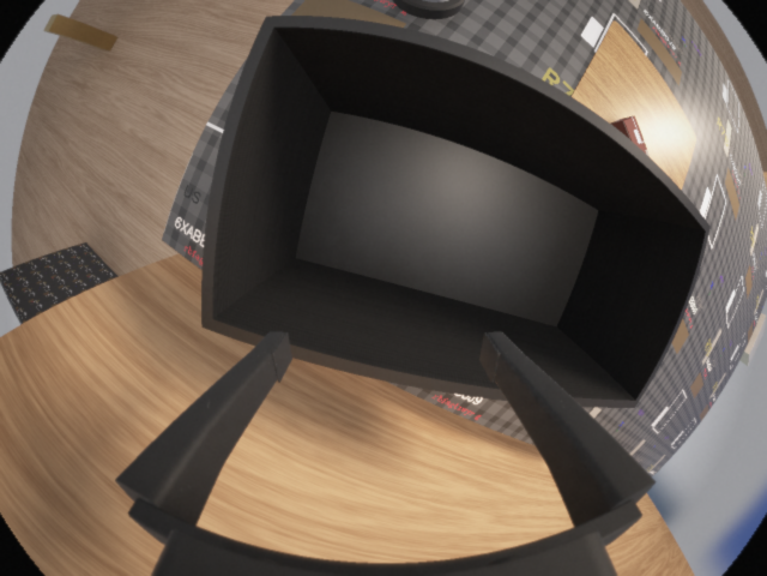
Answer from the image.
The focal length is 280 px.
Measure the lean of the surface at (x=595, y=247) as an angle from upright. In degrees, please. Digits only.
1
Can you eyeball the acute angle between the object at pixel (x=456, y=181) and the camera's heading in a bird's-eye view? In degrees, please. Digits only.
76
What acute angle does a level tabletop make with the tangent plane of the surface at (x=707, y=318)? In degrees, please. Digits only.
0
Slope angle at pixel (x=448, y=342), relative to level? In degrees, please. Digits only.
90
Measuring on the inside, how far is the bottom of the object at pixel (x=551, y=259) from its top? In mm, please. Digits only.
163
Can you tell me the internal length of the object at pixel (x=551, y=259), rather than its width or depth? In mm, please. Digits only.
337
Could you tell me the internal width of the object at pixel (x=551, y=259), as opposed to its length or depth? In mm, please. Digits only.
163
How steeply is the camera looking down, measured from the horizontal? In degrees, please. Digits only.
72
